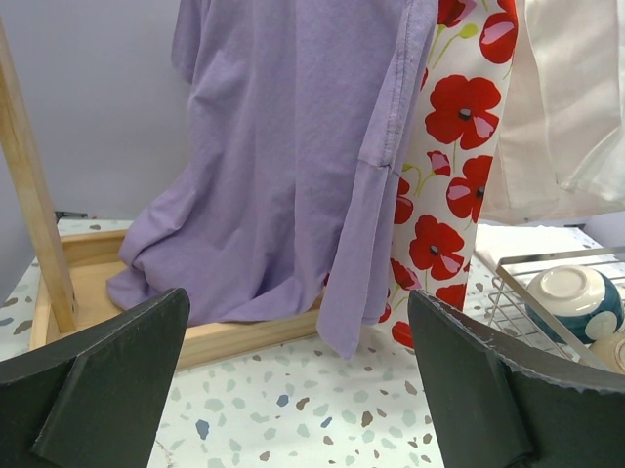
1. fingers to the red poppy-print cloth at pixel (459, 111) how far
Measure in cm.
24.0 centimetres.
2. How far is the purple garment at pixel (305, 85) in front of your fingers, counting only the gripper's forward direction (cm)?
23.2 centimetres.
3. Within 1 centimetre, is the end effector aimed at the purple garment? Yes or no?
No.
